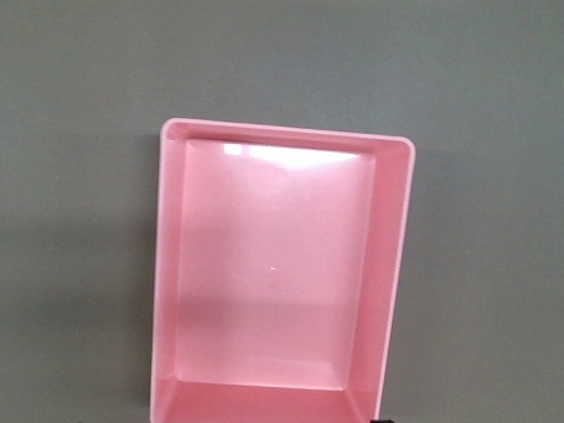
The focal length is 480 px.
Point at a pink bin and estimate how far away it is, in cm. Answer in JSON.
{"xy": [283, 221], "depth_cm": 56.7}
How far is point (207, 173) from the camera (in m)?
0.555
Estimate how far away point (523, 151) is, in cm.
55.8
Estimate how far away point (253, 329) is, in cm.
59.1
